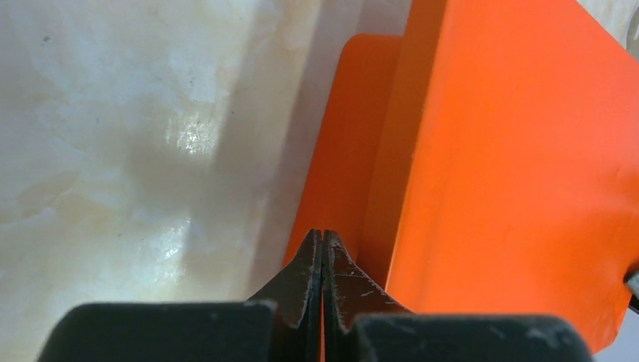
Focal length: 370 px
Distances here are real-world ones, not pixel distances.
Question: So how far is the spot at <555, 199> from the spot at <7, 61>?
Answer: about 23.7 centimeters

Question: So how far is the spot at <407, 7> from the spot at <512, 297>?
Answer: about 16.1 centimeters

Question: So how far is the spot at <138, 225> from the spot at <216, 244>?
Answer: about 3.4 centimeters

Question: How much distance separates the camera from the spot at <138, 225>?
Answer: about 13.5 centimeters

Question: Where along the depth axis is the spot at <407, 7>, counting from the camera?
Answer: about 19.0 centimeters

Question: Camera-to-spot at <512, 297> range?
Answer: about 19.4 centimeters

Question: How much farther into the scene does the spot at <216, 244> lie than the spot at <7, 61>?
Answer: about 6.1 centimeters

